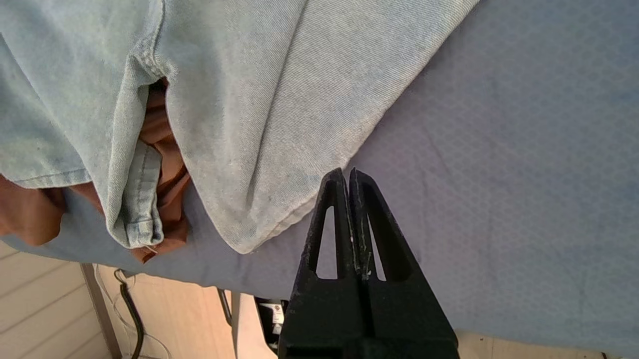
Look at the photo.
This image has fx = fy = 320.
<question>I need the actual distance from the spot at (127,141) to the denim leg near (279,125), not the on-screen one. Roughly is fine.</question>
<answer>That's roughly 0.14 m.</answer>
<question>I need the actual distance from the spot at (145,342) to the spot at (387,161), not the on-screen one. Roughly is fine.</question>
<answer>That's roughly 1.67 m.</answer>
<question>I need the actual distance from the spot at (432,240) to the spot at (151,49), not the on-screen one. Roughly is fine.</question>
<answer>That's roughly 0.28 m.</answer>
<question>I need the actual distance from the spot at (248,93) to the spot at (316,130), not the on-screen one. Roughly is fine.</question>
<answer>That's roughly 0.06 m.</answer>
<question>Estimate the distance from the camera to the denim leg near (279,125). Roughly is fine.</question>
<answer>Roughly 0.28 m.</answer>
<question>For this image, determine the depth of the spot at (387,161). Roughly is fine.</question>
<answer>0.27 m, roughly.</answer>
